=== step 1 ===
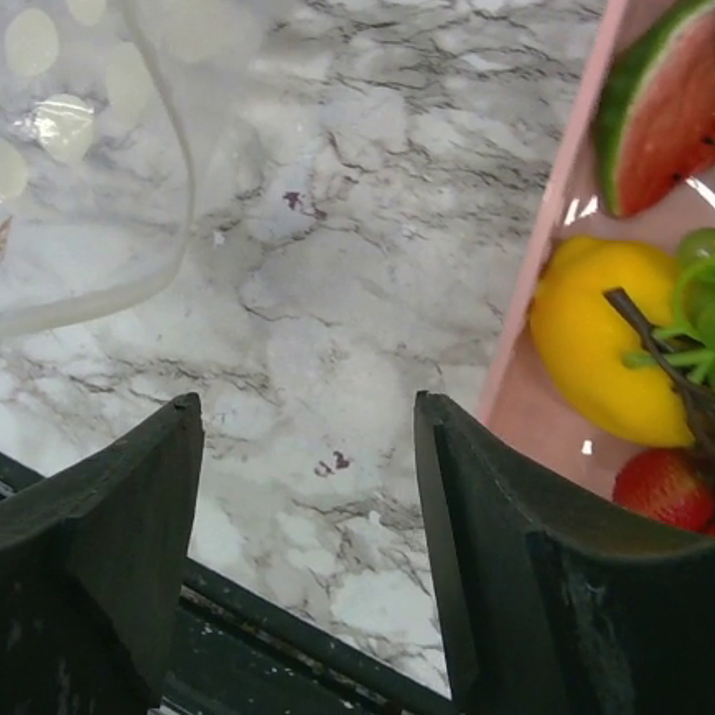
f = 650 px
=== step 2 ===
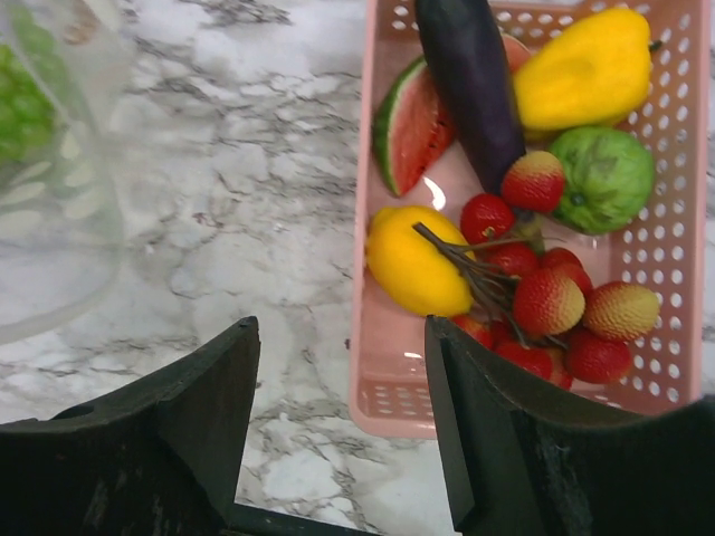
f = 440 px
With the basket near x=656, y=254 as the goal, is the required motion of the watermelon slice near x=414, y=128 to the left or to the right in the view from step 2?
right
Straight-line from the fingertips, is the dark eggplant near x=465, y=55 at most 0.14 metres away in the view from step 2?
no
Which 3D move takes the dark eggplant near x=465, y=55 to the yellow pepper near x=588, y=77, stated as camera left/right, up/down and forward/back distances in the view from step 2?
right: 0.086 metres, down: 0.004 metres, forward: 0.020 metres
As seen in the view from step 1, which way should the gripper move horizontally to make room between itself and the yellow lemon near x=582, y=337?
left
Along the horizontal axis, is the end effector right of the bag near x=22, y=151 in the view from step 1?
yes
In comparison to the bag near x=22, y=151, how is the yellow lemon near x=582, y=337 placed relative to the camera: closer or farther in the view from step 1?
closer
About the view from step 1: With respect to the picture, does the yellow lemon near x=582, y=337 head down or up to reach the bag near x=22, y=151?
up
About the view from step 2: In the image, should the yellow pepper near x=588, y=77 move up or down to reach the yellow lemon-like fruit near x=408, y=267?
down
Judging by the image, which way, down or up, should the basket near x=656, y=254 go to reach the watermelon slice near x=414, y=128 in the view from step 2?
up
